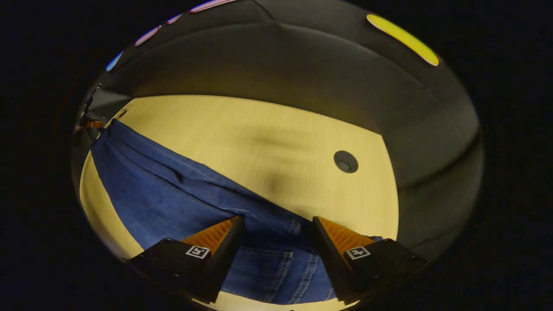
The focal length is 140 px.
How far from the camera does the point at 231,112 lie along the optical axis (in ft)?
0.854

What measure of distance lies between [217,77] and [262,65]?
4.27 inches

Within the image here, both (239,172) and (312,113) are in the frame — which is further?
(312,113)

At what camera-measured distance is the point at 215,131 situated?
225 millimetres

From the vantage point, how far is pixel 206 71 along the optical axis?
0.679 feet

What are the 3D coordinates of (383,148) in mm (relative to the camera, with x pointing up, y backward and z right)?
(30, -283, 279)

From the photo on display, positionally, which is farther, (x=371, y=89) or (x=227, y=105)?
(x=227, y=105)

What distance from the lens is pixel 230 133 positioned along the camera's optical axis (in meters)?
0.229

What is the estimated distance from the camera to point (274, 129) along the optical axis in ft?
0.820

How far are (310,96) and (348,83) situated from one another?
86mm

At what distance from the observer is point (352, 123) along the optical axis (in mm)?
306

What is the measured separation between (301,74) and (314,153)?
16.4cm

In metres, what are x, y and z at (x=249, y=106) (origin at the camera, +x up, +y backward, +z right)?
(0.132, -0.280, -0.061)

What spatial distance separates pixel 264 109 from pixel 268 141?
9.8cm

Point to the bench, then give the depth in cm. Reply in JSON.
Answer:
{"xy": [259, 138], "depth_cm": 23.2}

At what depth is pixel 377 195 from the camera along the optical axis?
204 mm

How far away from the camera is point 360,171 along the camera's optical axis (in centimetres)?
22.7
